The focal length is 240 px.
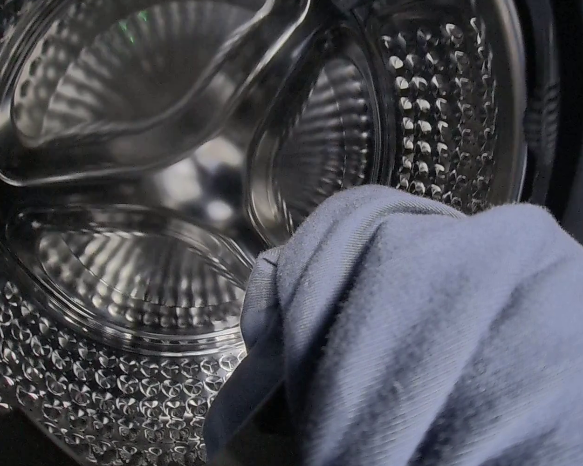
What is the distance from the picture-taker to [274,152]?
0.834ft

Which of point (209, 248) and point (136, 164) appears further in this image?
point (209, 248)

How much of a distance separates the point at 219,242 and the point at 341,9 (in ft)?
0.953

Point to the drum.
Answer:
[132, 77]

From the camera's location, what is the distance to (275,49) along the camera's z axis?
8.36 inches

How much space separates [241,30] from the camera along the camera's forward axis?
0.659ft

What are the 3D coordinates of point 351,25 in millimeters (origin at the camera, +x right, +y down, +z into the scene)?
(59, -249, 224)

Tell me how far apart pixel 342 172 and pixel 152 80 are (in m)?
0.253

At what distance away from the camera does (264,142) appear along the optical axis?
0.807 feet

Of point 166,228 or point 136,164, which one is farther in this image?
point 166,228

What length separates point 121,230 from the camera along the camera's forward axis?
0.241 metres

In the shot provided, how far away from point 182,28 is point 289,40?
0.362 ft

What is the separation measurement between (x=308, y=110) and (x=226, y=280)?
0.231 m

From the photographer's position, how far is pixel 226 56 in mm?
202

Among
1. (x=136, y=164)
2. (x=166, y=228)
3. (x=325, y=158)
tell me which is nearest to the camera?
(x=136, y=164)

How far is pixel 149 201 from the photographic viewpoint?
23.5 centimetres

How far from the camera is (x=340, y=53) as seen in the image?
24.8cm

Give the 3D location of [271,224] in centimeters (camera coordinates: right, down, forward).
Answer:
(-2.4, -1.0, 29.8)
